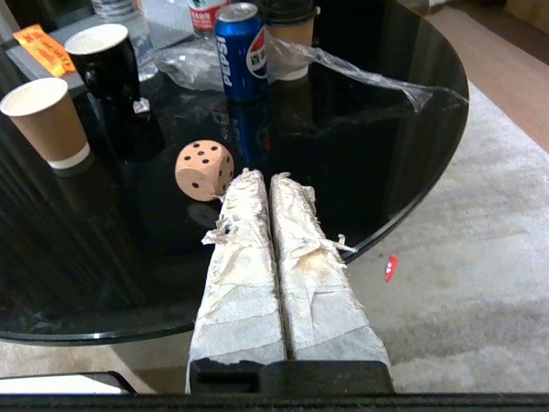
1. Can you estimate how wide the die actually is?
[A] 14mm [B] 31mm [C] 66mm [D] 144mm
C
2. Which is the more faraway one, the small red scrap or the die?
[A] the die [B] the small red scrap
B
